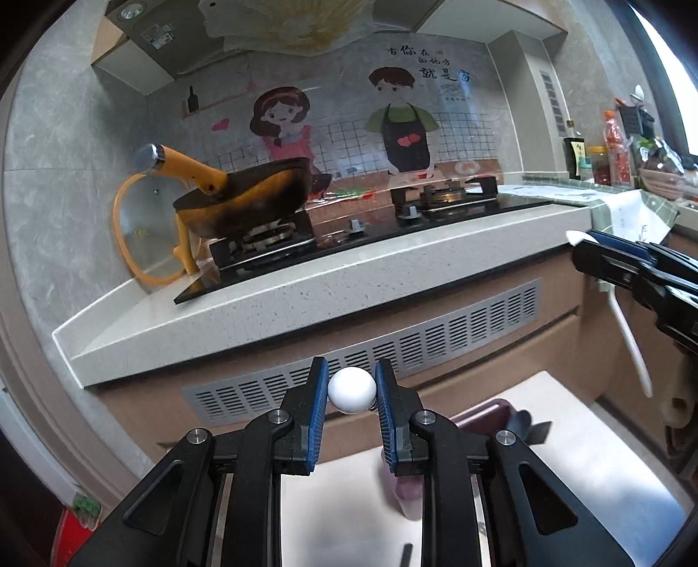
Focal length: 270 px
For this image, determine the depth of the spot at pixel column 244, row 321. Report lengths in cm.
26.7 centimetres.
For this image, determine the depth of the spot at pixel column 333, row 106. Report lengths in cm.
68.3 centimetres.
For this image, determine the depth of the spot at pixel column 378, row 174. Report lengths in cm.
78.8 centimetres.
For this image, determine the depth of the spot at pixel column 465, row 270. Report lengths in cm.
30.0 centimetres.
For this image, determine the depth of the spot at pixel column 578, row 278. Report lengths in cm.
38.7 centimetres.
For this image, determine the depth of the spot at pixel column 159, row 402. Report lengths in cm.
30.4 centimetres.
